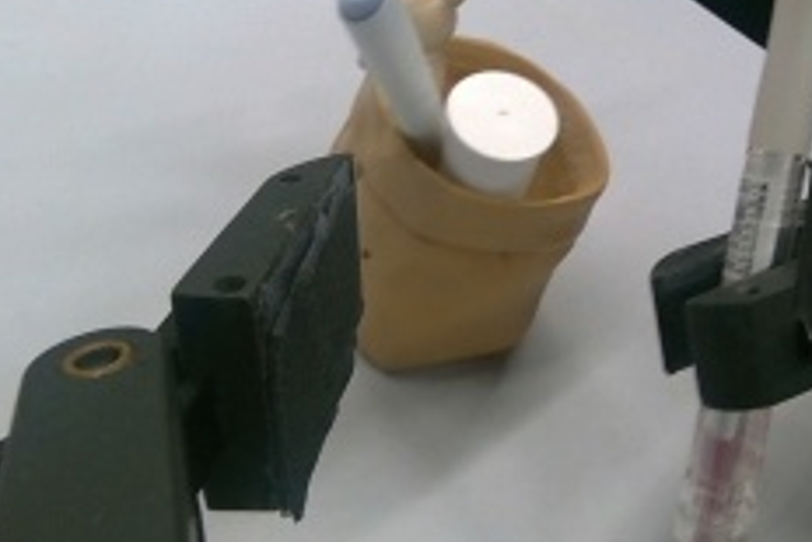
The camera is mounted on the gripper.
Question: How far away from the viewer does the thinner grey-capped pen sit? [centimetres] Format: JSON
Answer: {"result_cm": 15}

Question: Depth of the tan bear-shaped pen cup from the viewer? [centimetres] Format: JSON
Answer: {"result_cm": 20}

Question: Does the thick white marker fit in 1 cm of space side to side? Format: JSON
Answer: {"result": false}

